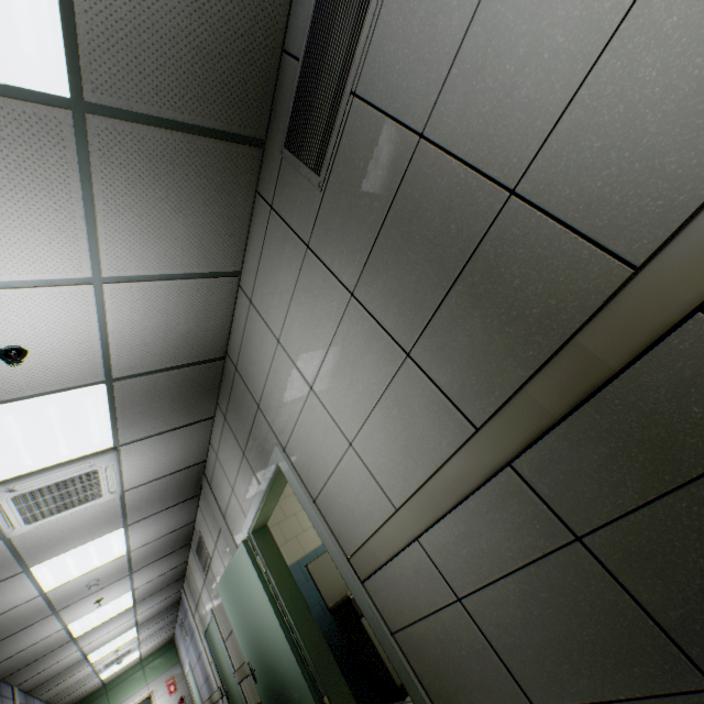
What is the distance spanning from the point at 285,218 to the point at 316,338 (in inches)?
31.9

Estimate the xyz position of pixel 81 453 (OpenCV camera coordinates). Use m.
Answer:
(-2.54, 0.96, 3.31)

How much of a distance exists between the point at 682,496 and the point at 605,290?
2.13 feet

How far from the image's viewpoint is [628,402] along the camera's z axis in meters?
1.10

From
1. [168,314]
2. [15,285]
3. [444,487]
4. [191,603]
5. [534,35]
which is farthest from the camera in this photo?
[191,603]

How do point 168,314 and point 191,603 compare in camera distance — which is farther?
point 191,603

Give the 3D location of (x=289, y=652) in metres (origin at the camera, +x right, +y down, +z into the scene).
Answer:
(-0.61, 2.96, 3.47)

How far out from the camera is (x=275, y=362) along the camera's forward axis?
2.79 metres

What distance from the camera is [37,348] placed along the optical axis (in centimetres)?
237

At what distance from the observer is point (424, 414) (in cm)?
173

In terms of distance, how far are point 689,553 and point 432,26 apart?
1987mm

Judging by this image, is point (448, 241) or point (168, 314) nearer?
point (448, 241)

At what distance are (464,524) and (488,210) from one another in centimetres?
139

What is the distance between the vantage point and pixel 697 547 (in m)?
1.04

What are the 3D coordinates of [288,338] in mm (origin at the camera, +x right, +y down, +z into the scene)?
(-460, -100, 2562)

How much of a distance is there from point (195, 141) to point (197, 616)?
9.42 metres

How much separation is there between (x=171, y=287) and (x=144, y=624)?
10.2 metres

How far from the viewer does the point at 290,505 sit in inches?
187

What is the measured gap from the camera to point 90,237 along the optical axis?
2.10 m

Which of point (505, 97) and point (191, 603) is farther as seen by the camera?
point (191, 603)

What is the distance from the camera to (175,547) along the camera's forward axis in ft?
20.8

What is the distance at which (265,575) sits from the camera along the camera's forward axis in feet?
12.4

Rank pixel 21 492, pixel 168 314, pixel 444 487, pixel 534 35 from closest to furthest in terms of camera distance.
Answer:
pixel 534 35 → pixel 444 487 → pixel 168 314 → pixel 21 492
